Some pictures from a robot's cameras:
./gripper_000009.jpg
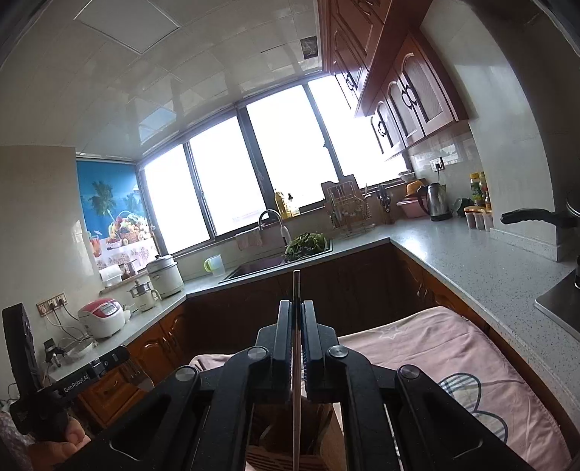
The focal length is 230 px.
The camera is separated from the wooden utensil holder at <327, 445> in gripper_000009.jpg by 0.2 metres.
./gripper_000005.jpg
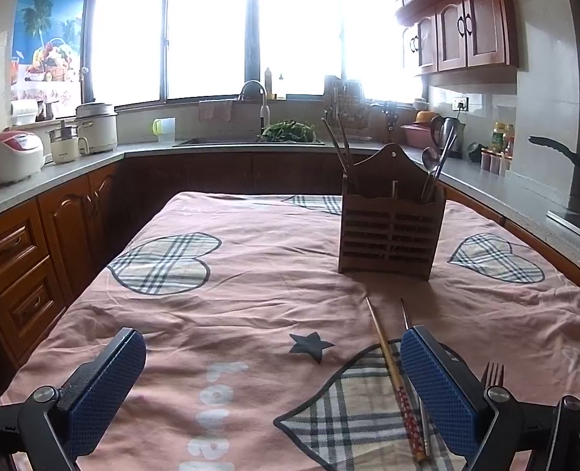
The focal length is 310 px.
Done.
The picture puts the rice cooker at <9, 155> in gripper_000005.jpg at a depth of 0.8 metres.
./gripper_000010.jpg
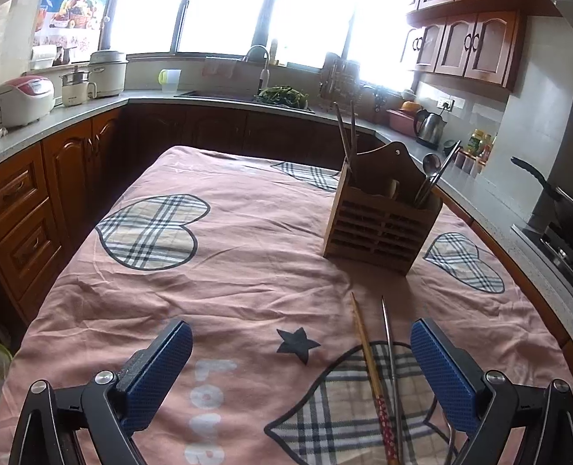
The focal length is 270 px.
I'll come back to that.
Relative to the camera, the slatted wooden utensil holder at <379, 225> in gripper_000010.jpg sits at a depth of 0.4 metres.
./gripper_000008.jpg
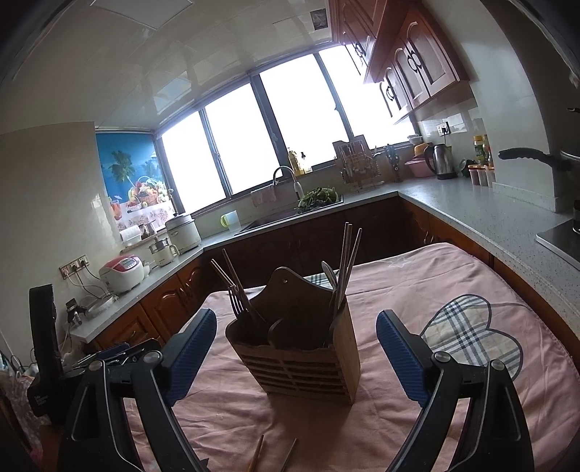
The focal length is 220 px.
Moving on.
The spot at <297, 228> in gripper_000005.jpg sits 0.6 metres from the camera.
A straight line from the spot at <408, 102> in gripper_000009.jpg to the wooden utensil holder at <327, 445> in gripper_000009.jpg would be 1.3 metres long.
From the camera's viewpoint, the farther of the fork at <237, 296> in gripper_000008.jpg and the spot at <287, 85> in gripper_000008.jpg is the spot at <287, 85> in gripper_000008.jpg.
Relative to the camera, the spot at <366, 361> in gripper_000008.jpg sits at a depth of 0.3 metres.
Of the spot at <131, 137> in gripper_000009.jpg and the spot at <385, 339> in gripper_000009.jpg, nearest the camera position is the spot at <385, 339> in gripper_000009.jpg.
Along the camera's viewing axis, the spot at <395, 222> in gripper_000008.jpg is 1.3 metres out.
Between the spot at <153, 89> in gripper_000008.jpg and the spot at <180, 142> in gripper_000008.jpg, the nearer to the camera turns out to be the spot at <153, 89> in gripper_000008.jpg.
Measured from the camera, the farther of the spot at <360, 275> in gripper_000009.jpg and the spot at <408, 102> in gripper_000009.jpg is the spot at <360, 275> in gripper_000009.jpg.
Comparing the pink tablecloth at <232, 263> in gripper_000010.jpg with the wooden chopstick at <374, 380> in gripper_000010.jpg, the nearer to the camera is the wooden chopstick.
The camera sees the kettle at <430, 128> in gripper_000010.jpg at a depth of 1.4 metres.
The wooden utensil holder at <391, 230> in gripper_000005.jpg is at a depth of 0.4 metres.
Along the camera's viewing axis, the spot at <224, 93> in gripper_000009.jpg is 1.7 metres out.
